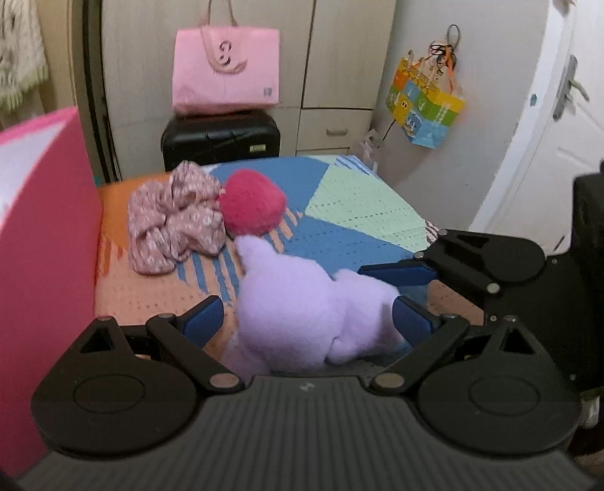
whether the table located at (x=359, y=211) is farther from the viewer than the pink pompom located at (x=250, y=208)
Yes.
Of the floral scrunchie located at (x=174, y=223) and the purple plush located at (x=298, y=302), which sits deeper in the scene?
floral scrunchie
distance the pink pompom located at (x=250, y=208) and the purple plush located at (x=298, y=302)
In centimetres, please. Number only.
9.8
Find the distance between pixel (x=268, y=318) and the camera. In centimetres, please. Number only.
13.4
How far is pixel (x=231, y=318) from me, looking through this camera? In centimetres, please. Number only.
17.2
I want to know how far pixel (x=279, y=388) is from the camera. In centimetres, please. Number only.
5.4
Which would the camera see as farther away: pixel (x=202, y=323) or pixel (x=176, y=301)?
pixel (x=176, y=301)
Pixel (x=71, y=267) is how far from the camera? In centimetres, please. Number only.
12.9
